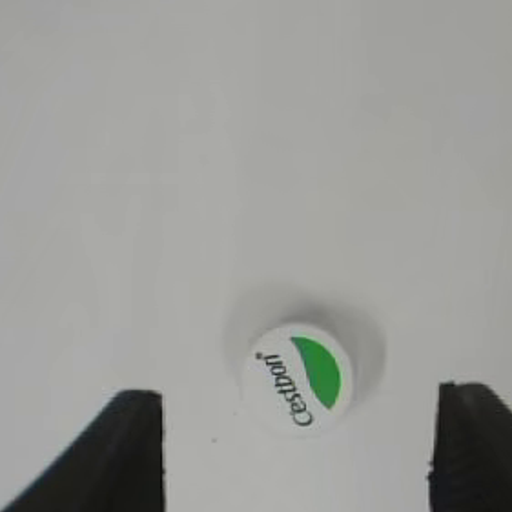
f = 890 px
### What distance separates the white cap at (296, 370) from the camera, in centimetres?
22

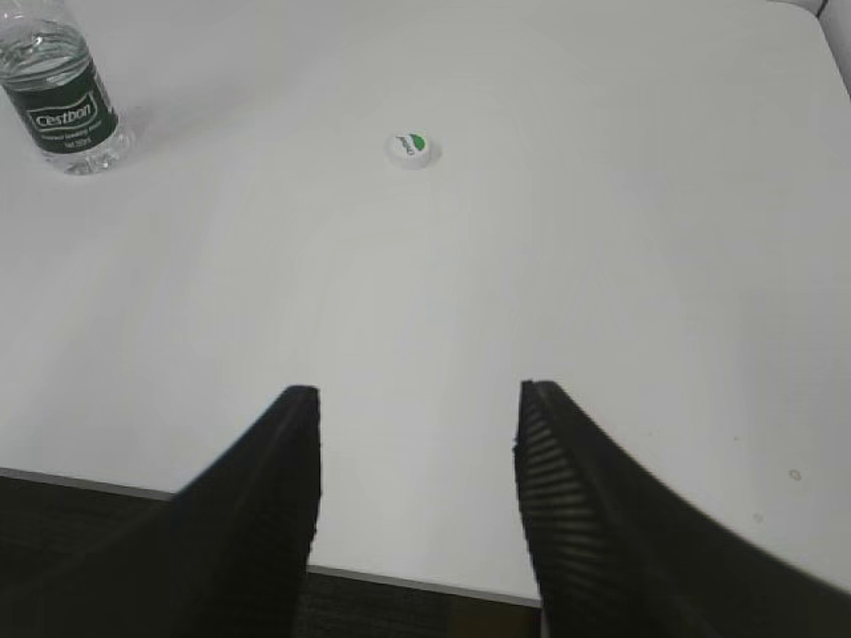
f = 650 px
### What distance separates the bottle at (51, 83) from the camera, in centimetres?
41

